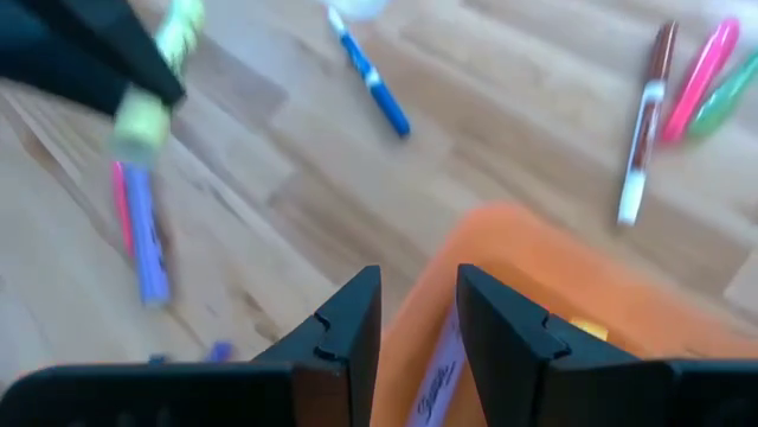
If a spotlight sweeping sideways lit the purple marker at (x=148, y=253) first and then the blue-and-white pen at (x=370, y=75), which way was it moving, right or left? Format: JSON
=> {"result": "right"}
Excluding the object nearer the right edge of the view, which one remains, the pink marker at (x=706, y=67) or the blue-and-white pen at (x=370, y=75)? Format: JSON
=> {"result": "the blue-and-white pen"}
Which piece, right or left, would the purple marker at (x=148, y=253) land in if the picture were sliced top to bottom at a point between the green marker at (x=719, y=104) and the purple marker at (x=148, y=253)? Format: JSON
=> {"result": "left"}
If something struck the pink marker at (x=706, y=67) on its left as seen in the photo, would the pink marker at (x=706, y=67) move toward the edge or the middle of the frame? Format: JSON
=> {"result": "the edge"}
